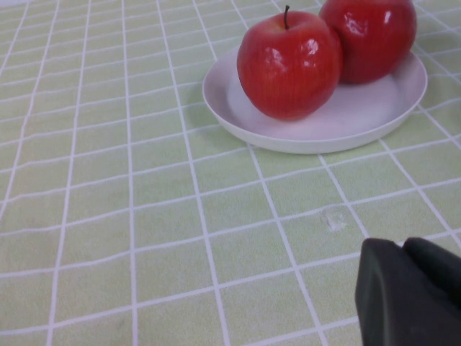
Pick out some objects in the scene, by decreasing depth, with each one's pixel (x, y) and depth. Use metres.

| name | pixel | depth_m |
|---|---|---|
| white plate | [354, 116] | 0.352 |
| red apple | [376, 36] | 0.336 |
| red apple | [289, 64] | 0.303 |

